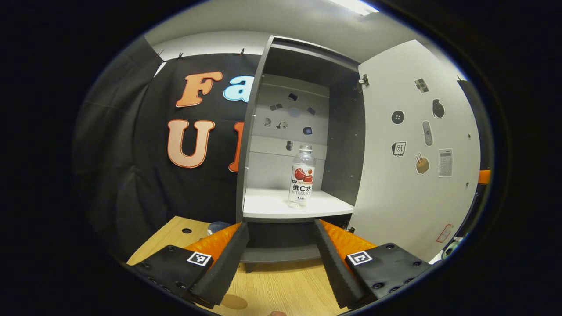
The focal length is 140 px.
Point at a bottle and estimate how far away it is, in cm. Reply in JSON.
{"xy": [303, 176], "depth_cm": 15.6}
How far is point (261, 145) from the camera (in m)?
0.260
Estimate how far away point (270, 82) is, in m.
0.252
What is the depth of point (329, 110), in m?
0.276
